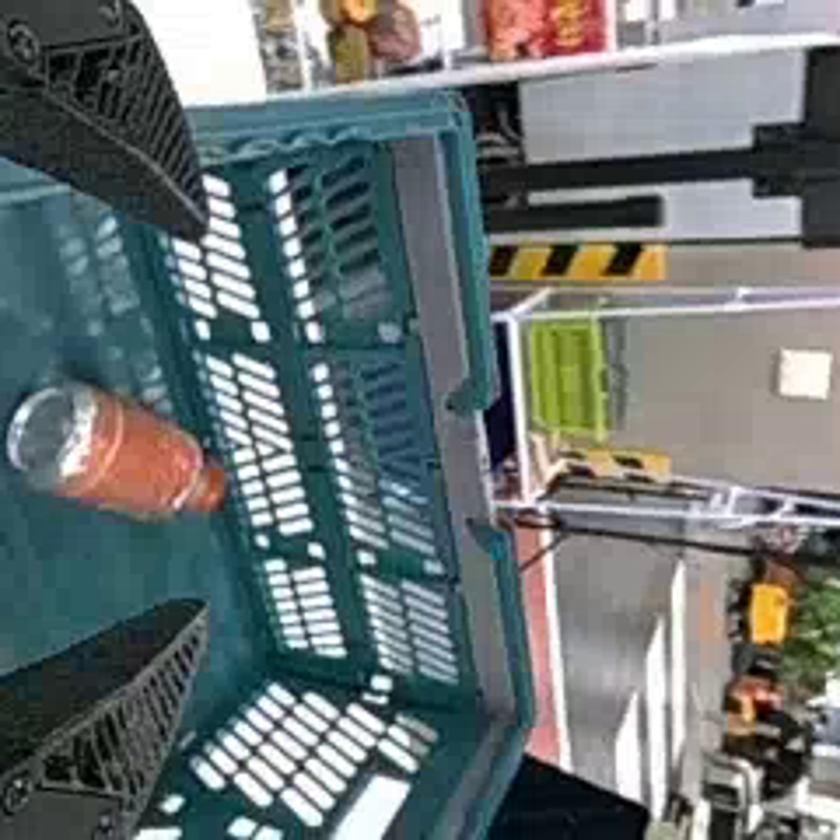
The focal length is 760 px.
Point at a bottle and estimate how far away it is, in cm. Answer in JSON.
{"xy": [120, 456], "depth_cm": 42.5}
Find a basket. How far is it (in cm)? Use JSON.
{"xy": [463, 421], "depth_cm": 46.5}
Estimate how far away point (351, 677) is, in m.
0.61
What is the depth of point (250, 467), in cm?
55.9
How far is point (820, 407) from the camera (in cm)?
206.7
